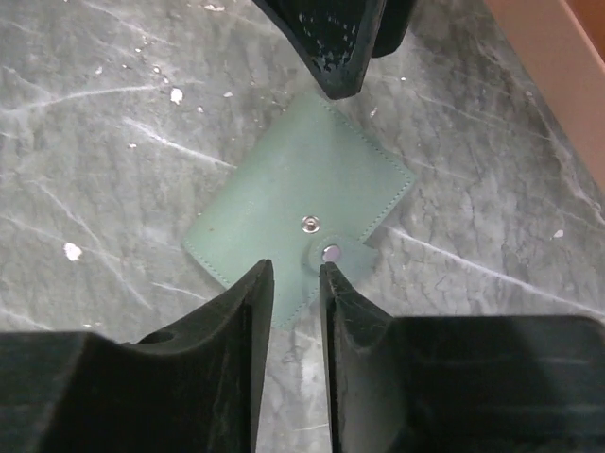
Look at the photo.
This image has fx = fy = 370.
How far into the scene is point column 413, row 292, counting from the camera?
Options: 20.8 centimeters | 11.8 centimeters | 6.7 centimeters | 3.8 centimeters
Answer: 20.8 centimeters
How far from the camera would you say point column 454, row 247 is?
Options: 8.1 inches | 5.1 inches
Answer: 8.1 inches
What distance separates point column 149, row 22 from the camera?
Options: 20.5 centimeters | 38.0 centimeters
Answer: 20.5 centimeters
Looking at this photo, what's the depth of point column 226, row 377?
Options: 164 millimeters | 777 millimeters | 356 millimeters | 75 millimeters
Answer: 75 millimeters
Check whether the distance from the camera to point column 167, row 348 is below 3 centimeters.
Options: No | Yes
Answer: No
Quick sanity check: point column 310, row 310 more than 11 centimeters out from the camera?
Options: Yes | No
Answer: Yes
